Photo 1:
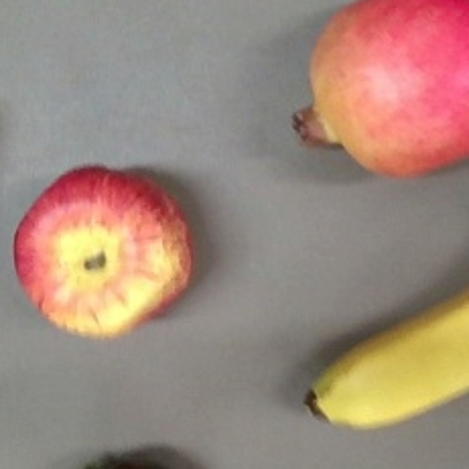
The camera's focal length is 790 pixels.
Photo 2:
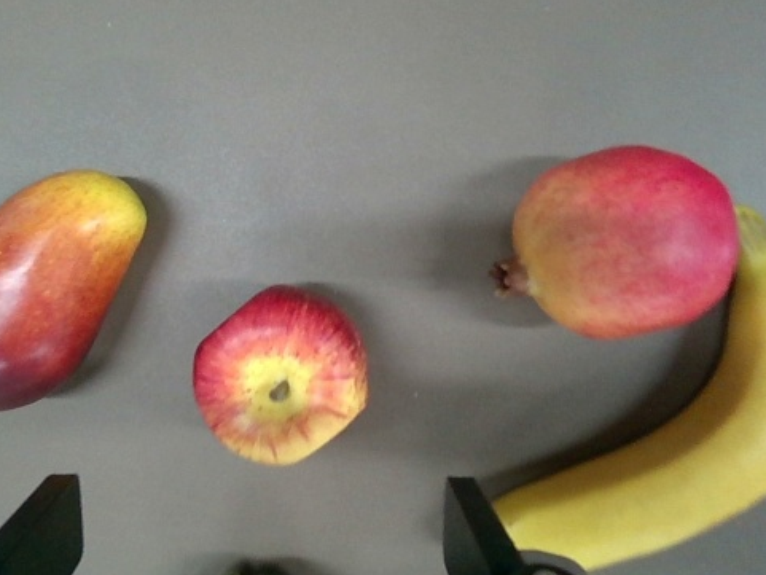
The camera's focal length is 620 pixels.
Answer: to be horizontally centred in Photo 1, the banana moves left.
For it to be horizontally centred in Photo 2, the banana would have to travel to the left.
